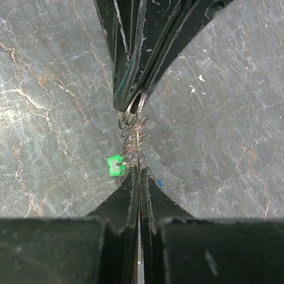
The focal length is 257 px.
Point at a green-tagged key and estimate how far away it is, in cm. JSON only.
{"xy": [116, 166], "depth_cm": 29.3}
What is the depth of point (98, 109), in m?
0.308
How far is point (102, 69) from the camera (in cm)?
31.8
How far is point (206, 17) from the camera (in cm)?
11.6
